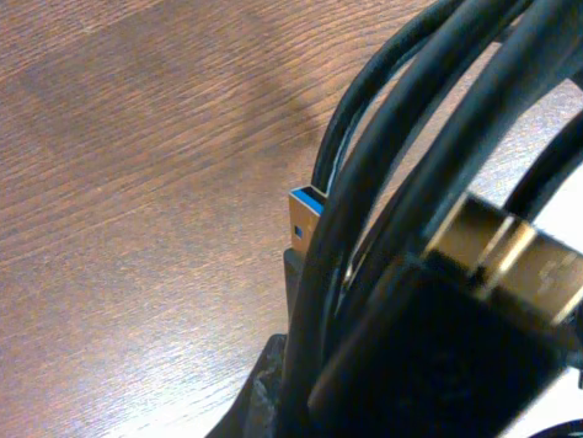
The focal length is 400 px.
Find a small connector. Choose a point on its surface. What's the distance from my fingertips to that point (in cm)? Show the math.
Where the fingertips would meet: pixel (318, 358), depth ≈ 9.5 cm
Small connector: pixel (519, 265), depth ≈ 5.6 cm
Ahead = object depth − fingertip depth = 5.6 − 9.5 = -3.9 cm
Right of the fingertips ≈ 2.9 cm
Down from the fingertips ≈ -2.7 cm
Distance = √(ahead² + right² + down²) = √((-3.9)² + 2.9² + (-2.7)²) = 5.6 cm
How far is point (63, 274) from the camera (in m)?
0.271
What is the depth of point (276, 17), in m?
0.241
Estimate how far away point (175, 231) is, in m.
0.266
